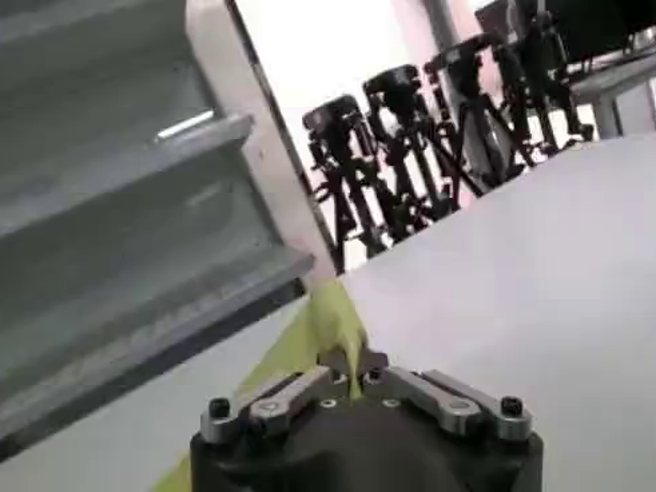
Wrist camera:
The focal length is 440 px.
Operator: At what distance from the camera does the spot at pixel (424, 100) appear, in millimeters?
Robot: 1501 mm
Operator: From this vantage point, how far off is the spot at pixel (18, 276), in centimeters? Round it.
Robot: 116 cm
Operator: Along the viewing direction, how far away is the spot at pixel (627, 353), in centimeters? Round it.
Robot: 28 cm
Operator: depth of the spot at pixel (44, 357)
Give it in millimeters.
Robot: 1169 mm
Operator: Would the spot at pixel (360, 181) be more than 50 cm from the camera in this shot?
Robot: Yes
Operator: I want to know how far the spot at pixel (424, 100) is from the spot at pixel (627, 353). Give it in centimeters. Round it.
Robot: 135 cm
